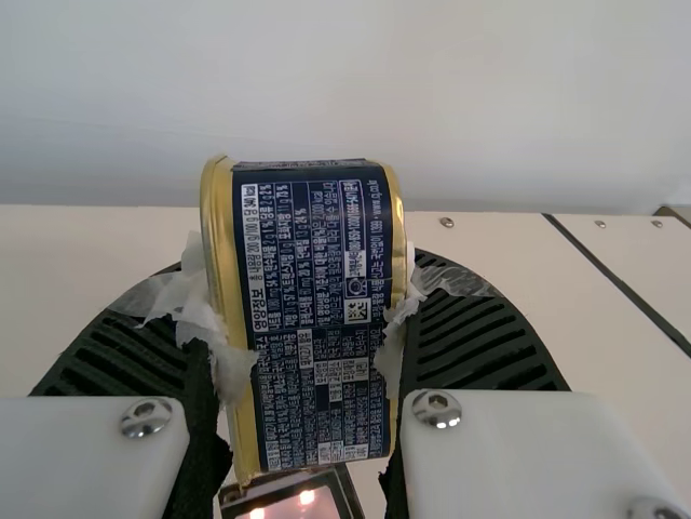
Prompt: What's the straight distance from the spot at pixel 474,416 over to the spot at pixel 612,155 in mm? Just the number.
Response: 577

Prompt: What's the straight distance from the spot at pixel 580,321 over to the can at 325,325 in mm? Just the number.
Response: 341

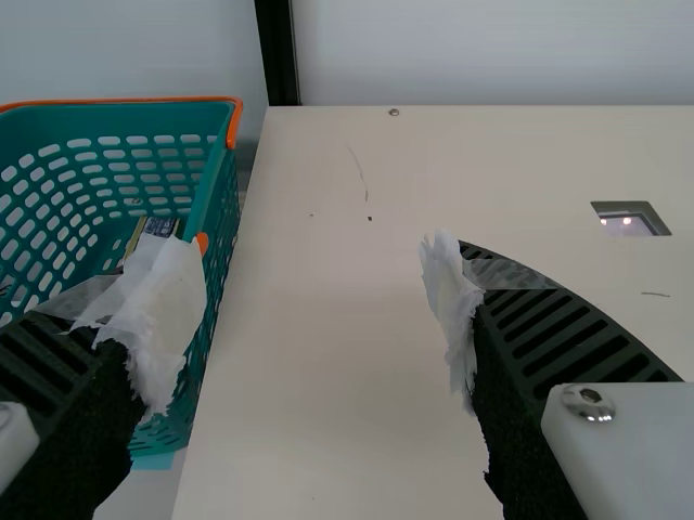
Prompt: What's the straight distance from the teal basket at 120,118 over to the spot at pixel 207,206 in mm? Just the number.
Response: 265

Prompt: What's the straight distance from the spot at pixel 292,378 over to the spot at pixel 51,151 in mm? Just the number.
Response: 428

